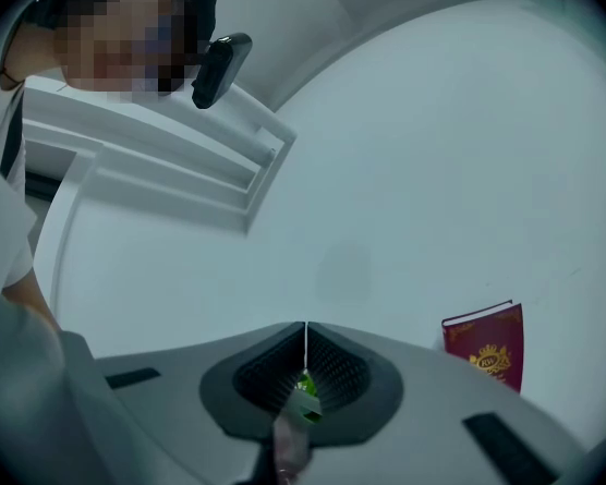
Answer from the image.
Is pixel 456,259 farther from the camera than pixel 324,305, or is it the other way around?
pixel 324,305
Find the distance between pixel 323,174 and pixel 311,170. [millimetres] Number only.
77
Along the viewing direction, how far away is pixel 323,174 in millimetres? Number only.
632
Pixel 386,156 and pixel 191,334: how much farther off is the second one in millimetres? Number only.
88
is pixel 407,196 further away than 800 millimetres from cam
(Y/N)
N
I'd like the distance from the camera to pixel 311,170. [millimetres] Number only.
679
